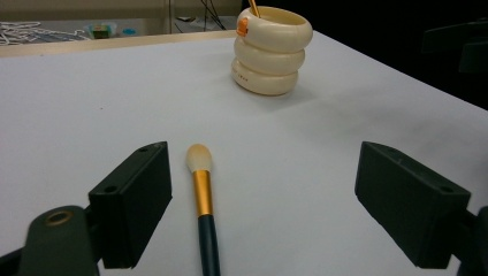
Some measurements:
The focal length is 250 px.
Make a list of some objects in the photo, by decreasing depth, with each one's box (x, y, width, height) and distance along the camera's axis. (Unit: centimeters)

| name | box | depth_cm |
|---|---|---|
| white cable | [0, 22, 90, 24] | 181.4 |
| cream ceramic cup | [231, 7, 82, 88] | 31.5 |
| makeup brush | [186, 144, 34, 132] | 23.3 |

